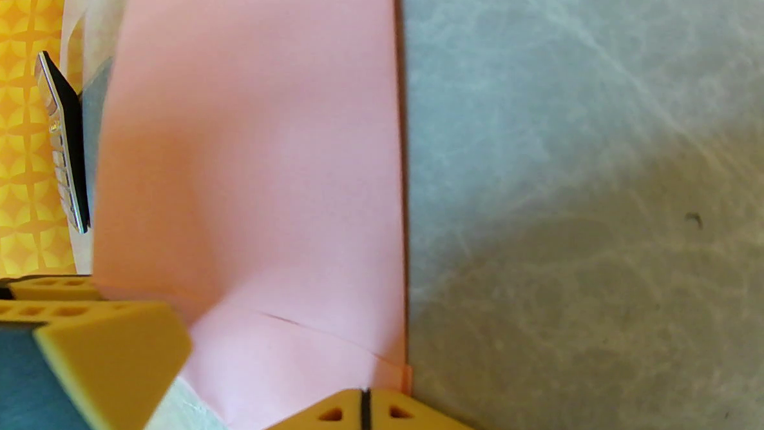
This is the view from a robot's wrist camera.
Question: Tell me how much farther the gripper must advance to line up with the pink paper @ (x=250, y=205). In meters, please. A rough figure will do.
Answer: around 0.03 meters

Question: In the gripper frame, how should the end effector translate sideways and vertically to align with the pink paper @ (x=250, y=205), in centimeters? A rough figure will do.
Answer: 3 centimeters to the left, 3 centimeters up

